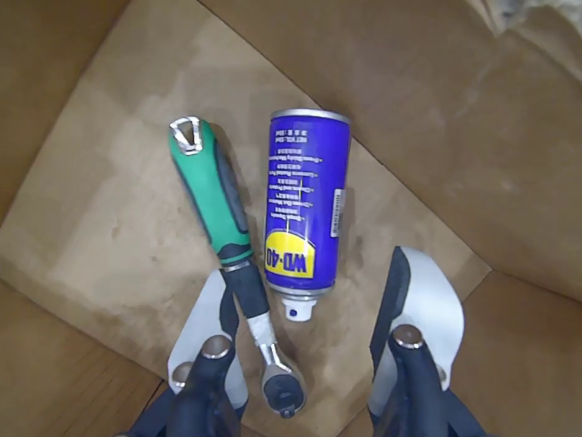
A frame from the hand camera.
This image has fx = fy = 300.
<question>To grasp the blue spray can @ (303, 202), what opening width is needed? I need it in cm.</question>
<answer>I'd say 4.0 centimeters.</answer>
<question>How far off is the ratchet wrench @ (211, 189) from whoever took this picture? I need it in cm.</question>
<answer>The depth is 16.6 centimeters.</answer>
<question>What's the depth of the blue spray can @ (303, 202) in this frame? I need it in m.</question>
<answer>Estimated at 0.151 meters.</answer>
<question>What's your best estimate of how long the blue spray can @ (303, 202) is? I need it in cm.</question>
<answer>11.3 centimeters or so.</answer>
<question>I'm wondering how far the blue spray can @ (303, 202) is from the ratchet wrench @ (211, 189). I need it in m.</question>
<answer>About 0.054 meters, straight-line.</answer>
